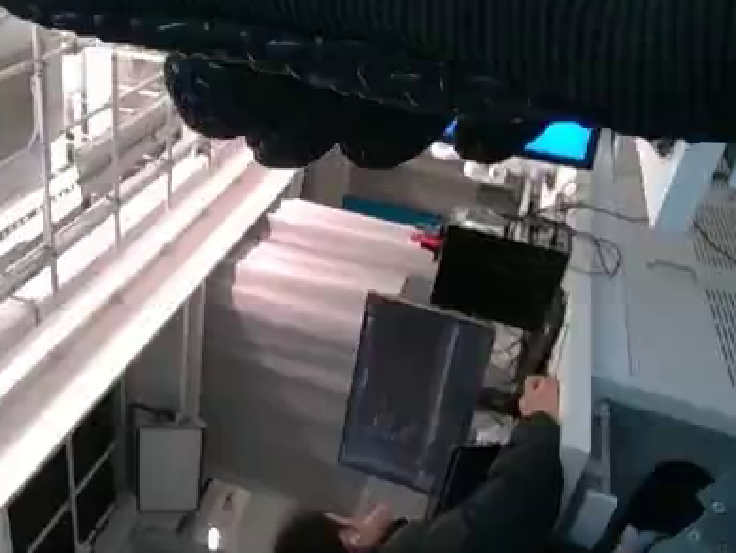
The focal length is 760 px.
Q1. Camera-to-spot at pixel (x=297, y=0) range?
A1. About 6.8 cm.

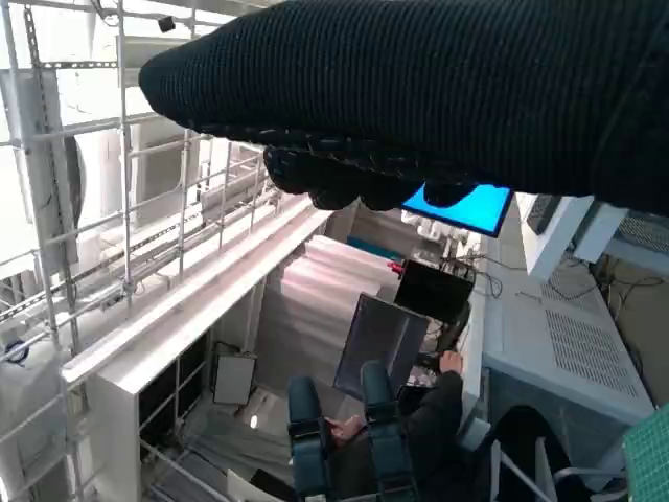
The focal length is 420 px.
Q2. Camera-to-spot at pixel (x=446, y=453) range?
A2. About 140.7 cm.

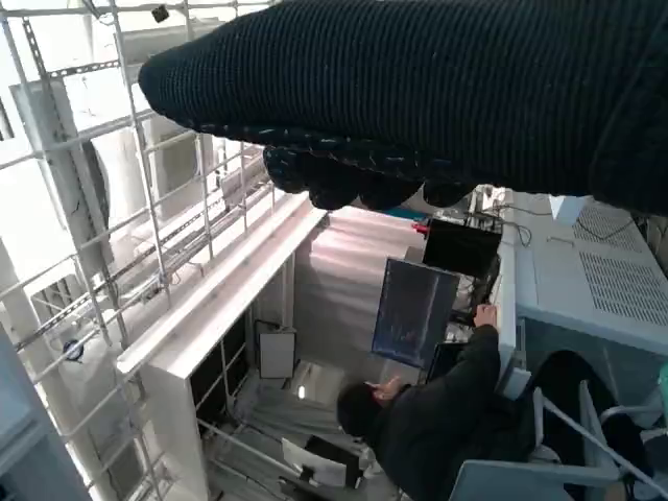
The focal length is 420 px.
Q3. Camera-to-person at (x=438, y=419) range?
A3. About 113.5 cm.

